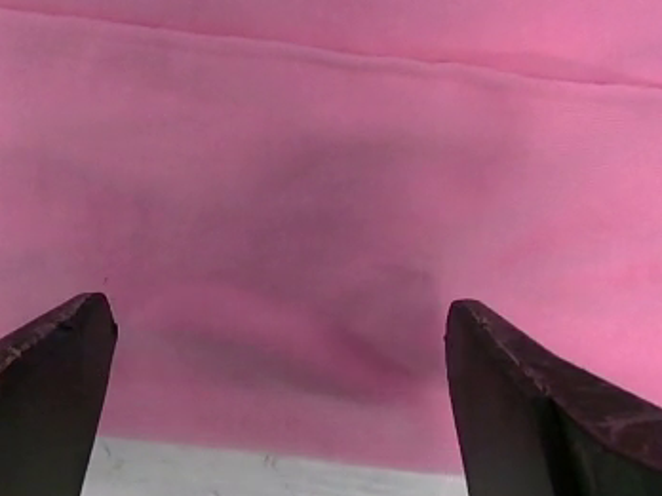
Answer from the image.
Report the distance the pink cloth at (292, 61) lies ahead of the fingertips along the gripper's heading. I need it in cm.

approx. 4.3 cm

